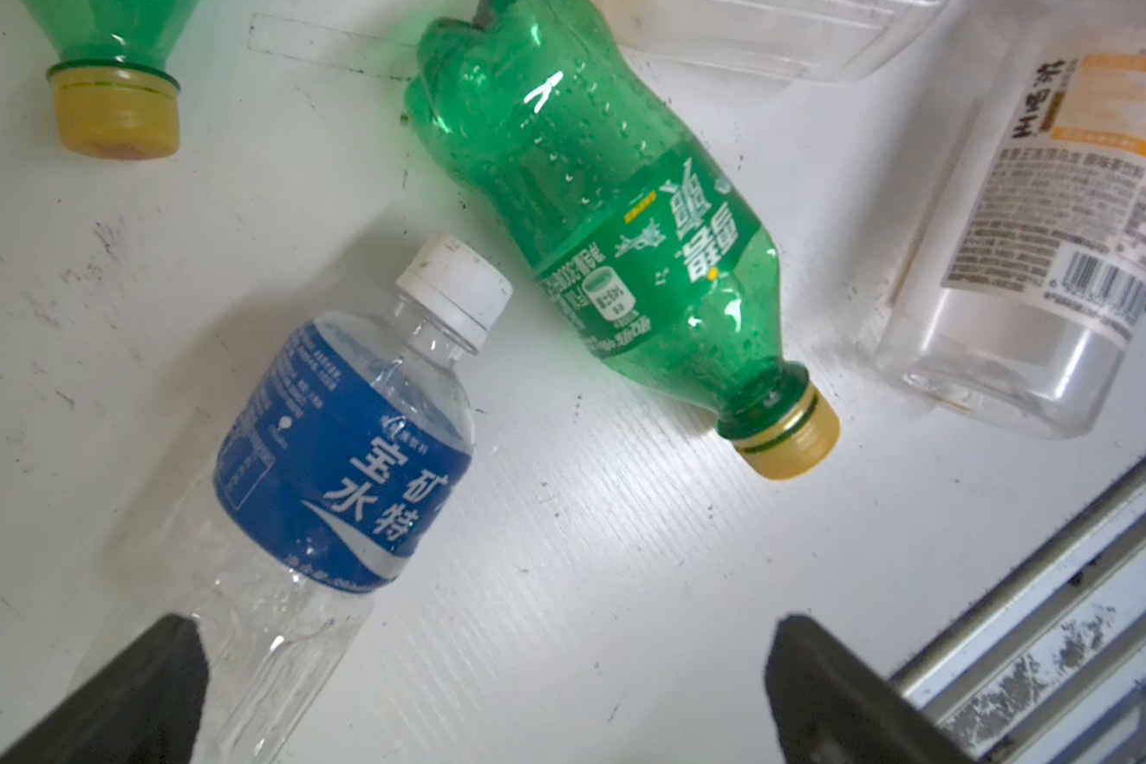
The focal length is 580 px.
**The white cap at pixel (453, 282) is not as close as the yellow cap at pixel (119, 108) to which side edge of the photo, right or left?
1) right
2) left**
2) left

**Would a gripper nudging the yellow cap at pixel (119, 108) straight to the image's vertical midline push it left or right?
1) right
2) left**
1) right

